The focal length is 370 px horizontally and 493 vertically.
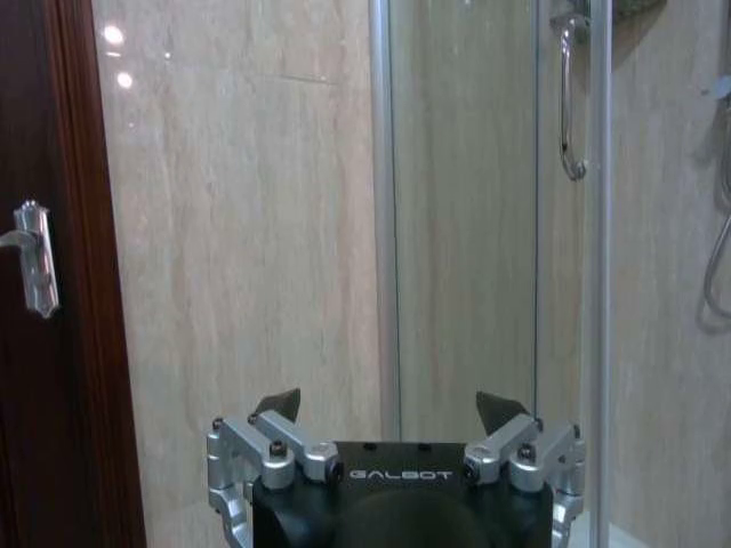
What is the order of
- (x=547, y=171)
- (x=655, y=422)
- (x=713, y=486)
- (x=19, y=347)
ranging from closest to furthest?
(x=547, y=171), (x=19, y=347), (x=713, y=486), (x=655, y=422)

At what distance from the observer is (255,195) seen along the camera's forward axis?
693 mm

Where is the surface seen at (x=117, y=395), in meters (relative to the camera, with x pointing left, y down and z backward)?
(0.404, 0.143, -0.583)

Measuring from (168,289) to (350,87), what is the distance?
0.458 meters

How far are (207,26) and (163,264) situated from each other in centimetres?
31.3

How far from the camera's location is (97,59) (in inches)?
22.01

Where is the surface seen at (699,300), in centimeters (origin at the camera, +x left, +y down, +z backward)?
(-88.3, 5.3, -101.2)

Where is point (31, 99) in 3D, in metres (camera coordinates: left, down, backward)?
(0.547, -0.209, -0.595)

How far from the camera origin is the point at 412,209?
2.531ft

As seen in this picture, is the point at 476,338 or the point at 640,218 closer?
the point at 476,338

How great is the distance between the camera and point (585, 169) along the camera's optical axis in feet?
1.618

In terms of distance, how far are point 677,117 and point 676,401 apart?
1.973 ft

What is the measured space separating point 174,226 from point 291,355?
0.277 metres

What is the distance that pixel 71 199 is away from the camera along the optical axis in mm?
547

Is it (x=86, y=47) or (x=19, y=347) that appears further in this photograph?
(x=19, y=347)

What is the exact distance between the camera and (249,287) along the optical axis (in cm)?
69.5

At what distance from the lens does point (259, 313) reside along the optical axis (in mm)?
707

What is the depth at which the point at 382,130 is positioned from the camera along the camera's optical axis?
0.802 metres

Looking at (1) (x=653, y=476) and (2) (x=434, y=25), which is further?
(1) (x=653, y=476)

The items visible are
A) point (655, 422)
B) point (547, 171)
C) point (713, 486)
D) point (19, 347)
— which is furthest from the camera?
point (655, 422)

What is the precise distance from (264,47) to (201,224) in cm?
27.0

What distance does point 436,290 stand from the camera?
71.7cm

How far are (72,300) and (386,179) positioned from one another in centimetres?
57.8
